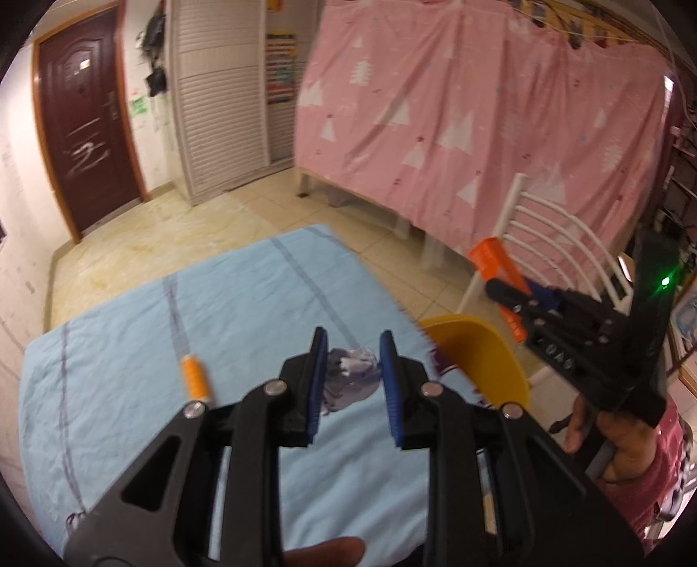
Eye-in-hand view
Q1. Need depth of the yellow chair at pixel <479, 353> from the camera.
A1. 0.449 meters

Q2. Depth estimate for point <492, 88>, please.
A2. 0.858 meters

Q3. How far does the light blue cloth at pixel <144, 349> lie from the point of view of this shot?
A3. 0.225 meters

